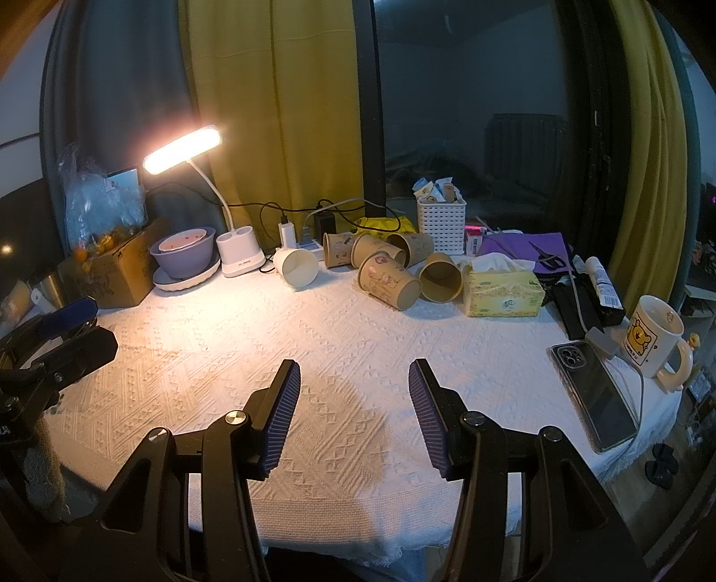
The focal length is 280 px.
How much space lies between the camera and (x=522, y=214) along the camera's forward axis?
85.2 cm

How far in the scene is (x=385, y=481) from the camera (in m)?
0.203

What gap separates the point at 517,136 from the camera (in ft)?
2.308

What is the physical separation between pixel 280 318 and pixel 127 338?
0.310 meters

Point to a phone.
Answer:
(595, 394)

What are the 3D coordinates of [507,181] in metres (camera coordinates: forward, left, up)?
(0.778, -0.519, 0.379)

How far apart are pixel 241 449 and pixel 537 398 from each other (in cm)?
31.2

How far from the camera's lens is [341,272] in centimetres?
54.5

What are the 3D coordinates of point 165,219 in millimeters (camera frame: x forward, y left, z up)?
(587, 504, 197)

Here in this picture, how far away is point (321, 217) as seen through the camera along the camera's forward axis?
57.6cm

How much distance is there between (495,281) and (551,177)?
0.845 meters

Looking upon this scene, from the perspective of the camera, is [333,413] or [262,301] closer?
[333,413]

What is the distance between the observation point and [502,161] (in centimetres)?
73.9

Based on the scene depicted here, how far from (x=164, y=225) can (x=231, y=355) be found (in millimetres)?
476

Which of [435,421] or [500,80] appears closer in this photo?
[435,421]

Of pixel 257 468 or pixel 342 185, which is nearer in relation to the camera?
pixel 257 468

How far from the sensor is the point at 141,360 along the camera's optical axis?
0.333 metres

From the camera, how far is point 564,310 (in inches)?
13.15
